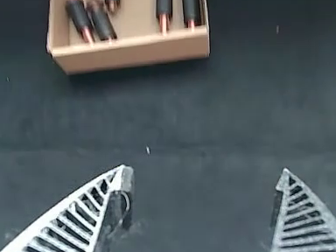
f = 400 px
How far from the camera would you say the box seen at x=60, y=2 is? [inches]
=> ~16.7 in
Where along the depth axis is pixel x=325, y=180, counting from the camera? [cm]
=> ~35.2 cm
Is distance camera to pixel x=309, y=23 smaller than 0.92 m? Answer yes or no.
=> yes
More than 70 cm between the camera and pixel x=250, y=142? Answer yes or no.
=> no
